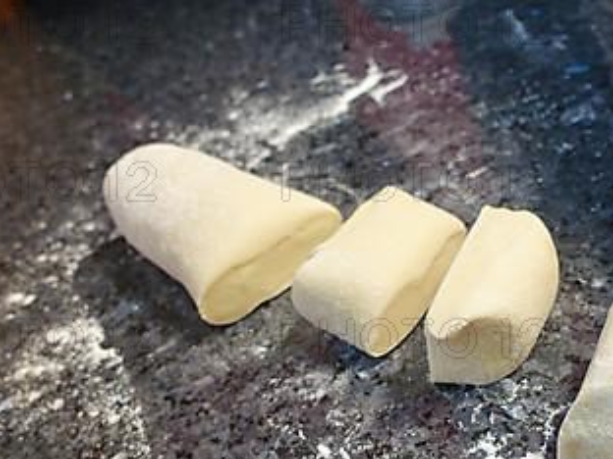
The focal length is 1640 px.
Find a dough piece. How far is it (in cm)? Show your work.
Position in the image: (215, 226)
Opposite edges: (105, 179), (301, 261)
Apparent span = sqrt((301 - 105)^2 + (261 - 179)^2) = 212 px
Real span: about 6.1 cm
Distance = focal length * real span / apparent span = 1640 * 6.1 / 212 = 47.2 cm
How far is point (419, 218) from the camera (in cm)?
46.1
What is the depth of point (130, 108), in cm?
57.2
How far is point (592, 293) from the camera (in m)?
0.46
